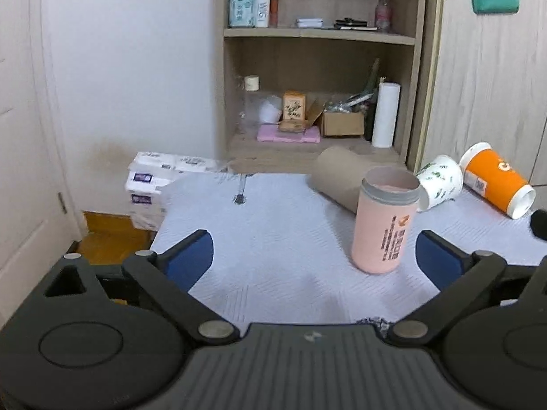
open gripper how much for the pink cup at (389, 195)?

2.2 inches

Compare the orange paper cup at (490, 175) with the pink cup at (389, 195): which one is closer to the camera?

the pink cup

